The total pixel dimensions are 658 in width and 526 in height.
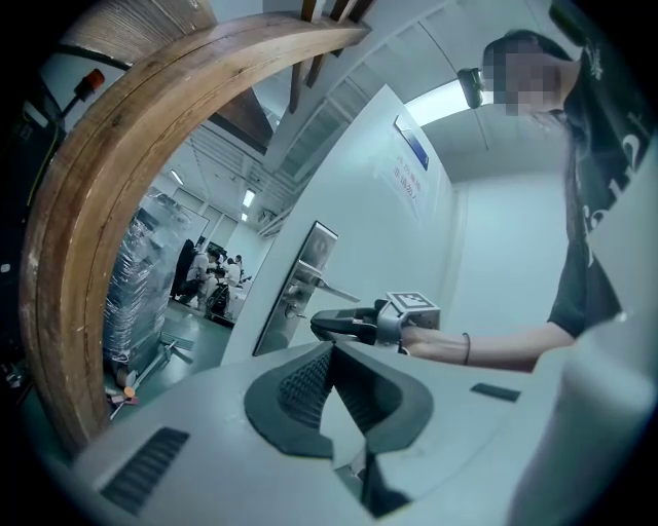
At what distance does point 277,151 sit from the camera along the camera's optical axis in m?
1.698

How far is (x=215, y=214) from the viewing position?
379.9 cm

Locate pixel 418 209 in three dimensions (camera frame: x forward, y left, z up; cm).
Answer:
(58.0, -36.7, 23.0)

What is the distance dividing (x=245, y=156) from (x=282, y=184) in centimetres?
78.8

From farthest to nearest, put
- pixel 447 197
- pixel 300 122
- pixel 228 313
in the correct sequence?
pixel 228 313, pixel 300 122, pixel 447 197

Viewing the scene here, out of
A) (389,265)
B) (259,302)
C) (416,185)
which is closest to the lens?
(259,302)

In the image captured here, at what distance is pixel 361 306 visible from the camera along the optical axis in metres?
0.435

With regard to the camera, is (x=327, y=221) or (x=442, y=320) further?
(x=442, y=320)

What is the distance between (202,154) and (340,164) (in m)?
3.951

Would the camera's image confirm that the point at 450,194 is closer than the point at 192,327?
Yes

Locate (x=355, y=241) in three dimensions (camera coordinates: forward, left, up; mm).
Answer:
(402, -63, 58)

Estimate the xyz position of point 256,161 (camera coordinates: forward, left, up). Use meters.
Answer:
(2.008, 1.151, 1.581)

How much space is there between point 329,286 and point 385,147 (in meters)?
0.508

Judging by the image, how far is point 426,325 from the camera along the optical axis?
20.0cm

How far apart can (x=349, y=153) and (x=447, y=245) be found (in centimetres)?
79.6

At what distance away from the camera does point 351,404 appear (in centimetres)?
8.4

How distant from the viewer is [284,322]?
0.311 metres

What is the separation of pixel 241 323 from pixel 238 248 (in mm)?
4051

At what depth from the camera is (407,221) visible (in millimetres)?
535

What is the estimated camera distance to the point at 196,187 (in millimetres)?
3462

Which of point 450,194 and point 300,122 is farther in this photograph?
point 300,122

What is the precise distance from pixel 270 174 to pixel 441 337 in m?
2.876

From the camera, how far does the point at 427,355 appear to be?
0.169 m
